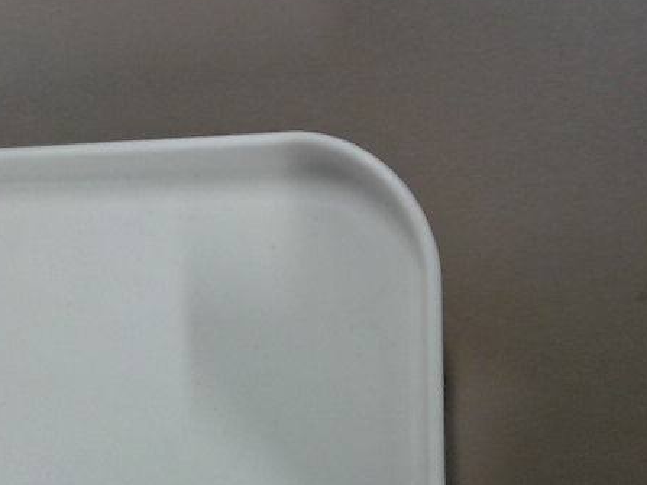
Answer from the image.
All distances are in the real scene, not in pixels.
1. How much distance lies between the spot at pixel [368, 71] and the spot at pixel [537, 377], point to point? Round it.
0.12 meters
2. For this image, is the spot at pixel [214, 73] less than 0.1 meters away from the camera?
No
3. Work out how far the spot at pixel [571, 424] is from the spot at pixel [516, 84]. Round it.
0.11 meters
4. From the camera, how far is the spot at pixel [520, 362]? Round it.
0.21 meters
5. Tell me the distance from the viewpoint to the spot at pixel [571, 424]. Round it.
0.21 meters
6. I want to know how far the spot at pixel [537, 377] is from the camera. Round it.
0.21 meters
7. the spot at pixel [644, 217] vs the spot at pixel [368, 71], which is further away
The spot at pixel [368, 71]
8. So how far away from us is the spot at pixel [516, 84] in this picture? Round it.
0.21 meters
